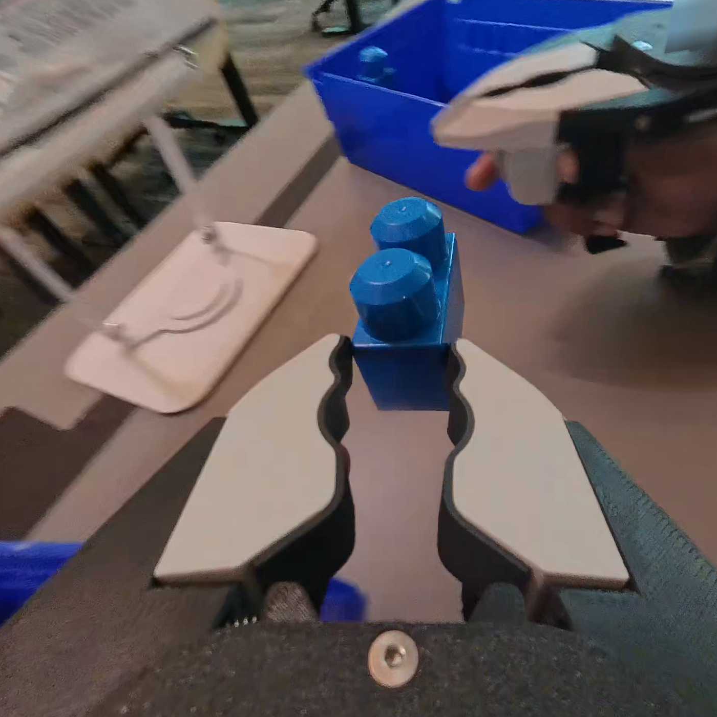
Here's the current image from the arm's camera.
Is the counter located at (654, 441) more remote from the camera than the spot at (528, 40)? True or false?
False
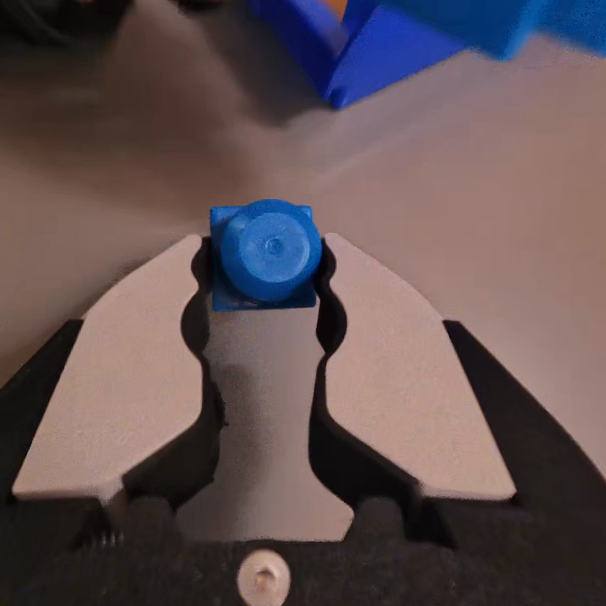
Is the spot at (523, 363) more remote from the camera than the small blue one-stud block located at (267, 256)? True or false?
True
